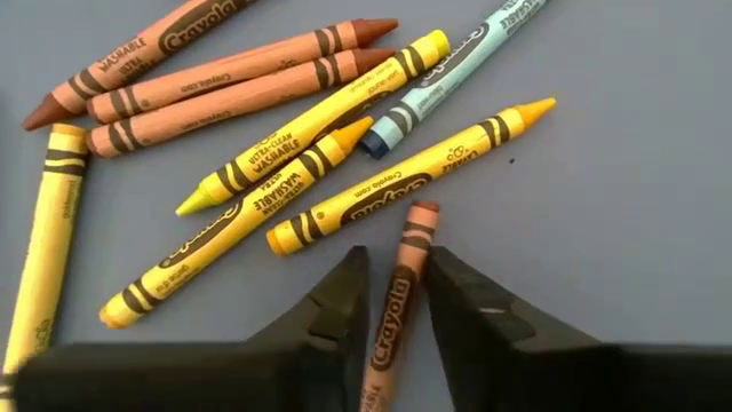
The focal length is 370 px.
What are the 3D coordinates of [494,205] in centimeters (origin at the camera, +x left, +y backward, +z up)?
(-3.9, -11.0, 0.0)

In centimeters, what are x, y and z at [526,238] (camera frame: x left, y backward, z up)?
(-4.8, -11.0, -1.0)

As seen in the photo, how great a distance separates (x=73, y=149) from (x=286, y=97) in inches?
2.41

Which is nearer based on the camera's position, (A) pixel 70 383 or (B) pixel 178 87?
(A) pixel 70 383

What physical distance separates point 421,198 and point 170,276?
0.073 meters

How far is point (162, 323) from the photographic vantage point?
10.7cm

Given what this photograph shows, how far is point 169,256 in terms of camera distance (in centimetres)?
10.3

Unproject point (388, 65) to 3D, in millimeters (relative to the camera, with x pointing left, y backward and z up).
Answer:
(-7, -107, 40)

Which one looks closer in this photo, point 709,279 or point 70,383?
point 70,383

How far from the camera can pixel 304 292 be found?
108 millimetres

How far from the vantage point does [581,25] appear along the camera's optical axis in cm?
11.3

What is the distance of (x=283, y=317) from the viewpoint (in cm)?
6.5

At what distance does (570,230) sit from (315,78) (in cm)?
8.7

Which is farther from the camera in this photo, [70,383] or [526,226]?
[526,226]

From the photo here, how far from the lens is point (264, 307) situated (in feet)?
0.354

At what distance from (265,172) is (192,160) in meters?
0.023

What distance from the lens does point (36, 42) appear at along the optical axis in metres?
0.110

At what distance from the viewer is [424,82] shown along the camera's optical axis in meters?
0.108

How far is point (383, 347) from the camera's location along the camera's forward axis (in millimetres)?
102

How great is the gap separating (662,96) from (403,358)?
112mm

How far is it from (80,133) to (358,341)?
9.7cm
